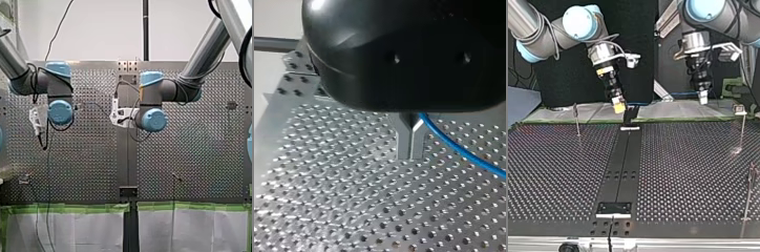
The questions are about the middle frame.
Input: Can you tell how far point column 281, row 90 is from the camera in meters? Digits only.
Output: 0.550
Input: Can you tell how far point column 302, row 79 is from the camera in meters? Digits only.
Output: 0.561
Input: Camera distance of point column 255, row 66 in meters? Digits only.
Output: 1.543
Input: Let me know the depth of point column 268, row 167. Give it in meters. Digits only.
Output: 0.463
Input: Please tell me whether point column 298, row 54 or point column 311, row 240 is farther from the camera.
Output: point column 298, row 54
